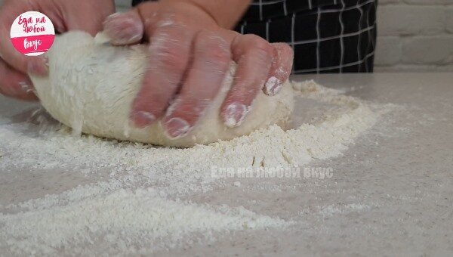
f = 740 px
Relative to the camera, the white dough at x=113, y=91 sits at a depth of 567 mm.
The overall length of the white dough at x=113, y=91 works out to 200 mm.
